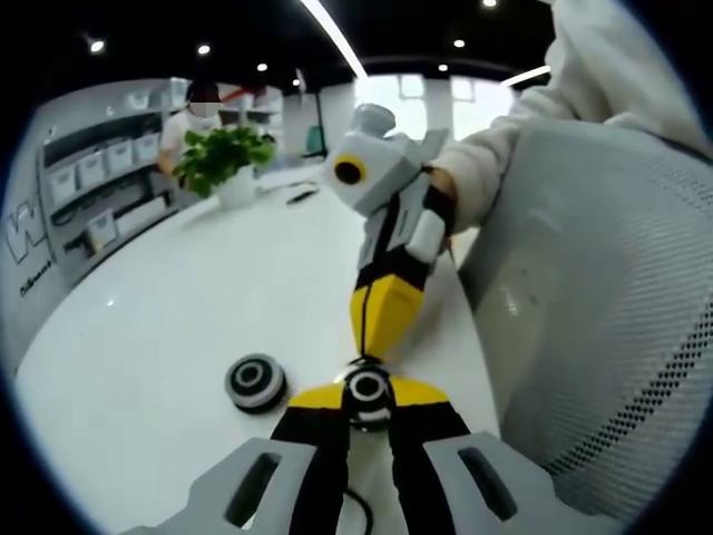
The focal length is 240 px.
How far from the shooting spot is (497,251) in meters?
0.209

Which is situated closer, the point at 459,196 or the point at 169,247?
the point at 459,196

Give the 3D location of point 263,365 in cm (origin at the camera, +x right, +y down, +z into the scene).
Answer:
(-6.5, 6.0, 13.7)

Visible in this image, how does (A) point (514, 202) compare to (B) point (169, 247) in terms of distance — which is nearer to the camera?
(A) point (514, 202)

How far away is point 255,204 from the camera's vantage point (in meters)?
0.667

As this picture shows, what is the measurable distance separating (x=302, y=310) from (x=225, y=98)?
13.878 feet

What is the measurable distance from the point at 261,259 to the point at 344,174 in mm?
205

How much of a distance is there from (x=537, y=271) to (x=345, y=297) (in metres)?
0.175

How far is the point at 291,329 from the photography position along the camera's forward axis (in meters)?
0.193

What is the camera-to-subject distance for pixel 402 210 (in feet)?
0.552

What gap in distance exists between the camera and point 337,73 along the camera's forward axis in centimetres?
380.5

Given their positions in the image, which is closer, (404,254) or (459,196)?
(404,254)

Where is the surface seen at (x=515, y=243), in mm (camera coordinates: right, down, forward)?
(141, -27, 187)

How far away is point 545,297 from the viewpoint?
0.139m

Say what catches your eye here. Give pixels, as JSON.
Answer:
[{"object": "person", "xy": [202, 112]}]

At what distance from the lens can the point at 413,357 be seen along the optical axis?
0.520 ft

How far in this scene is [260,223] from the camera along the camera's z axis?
475 millimetres

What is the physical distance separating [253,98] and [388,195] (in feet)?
13.985
